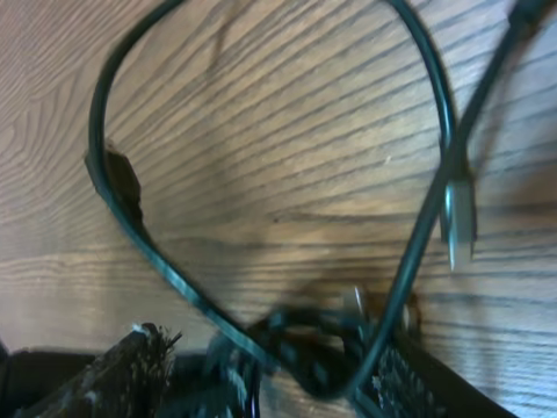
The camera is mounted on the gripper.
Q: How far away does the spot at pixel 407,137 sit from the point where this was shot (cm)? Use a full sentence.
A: The depth of the spot at pixel 407,137 is 13.2 cm.
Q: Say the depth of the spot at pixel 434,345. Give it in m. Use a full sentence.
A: The spot at pixel 434,345 has a depth from the camera of 0.140 m.
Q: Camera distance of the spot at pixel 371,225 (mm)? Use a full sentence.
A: The range from the camera to the spot at pixel 371,225 is 147 mm.
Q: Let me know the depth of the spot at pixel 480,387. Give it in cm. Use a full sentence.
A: The distance between the lens and the spot at pixel 480,387 is 13.3 cm.
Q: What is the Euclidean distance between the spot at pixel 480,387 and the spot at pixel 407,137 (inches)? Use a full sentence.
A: The distance from the spot at pixel 480,387 to the spot at pixel 407,137 is 3.6 in.
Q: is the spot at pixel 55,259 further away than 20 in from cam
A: No.
